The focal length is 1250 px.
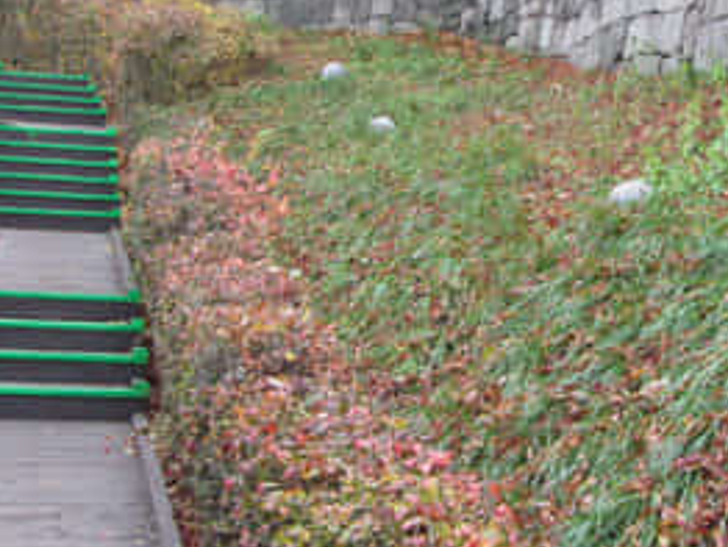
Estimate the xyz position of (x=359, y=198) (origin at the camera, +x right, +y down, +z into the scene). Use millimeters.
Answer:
(-24, -468, 7743)

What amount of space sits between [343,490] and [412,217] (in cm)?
351

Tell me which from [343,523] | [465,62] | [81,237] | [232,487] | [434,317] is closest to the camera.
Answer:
[343,523]

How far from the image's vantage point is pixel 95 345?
7.07 meters

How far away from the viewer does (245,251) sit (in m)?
7.04

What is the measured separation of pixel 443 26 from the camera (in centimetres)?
1375

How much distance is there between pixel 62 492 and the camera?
5386 millimetres

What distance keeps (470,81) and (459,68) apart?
2.83ft

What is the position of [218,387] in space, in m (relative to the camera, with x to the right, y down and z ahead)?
(-0.56, 0.43, 4.89)

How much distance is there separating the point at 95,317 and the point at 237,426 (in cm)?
330

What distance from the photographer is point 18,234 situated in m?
8.99

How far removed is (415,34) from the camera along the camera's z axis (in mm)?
13945

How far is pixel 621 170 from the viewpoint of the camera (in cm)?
655

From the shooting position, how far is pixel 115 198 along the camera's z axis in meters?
9.86

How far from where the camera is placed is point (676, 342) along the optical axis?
4320mm

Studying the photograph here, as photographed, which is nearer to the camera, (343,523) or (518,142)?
(343,523)

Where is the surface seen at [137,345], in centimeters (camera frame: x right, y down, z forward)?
(-127, 40, 711)

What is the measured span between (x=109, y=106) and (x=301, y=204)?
5005mm

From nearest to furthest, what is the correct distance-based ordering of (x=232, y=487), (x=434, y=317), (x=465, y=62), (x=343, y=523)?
(x=343, y=523), (x=232, y=487), (x=434, y=317), (x=465, y=62)

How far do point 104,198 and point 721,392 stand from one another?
22.4ft

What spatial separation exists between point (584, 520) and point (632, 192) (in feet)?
7.93

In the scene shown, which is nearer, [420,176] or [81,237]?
[420,176]

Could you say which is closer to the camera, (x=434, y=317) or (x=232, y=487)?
(x=232, y=487)
